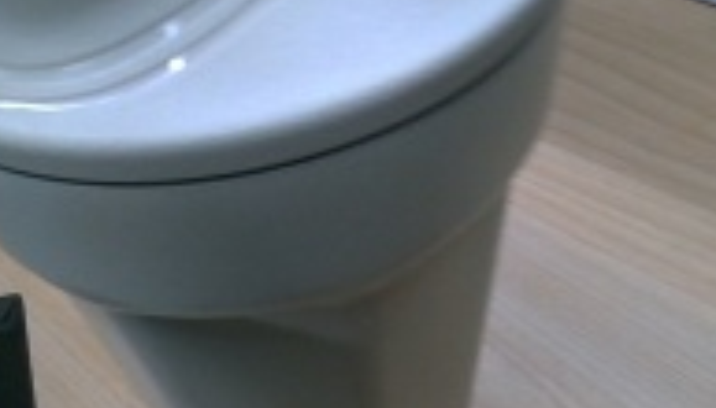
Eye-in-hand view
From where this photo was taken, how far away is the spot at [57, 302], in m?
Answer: Roughly 0.240 metres
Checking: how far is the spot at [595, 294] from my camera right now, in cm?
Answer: Roughly 22.9 centimetres
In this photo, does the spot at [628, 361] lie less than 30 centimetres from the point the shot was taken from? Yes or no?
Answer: Yes
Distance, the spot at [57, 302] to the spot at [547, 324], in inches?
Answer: Roughly 5.7 inches
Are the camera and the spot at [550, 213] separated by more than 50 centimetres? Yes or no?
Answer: No
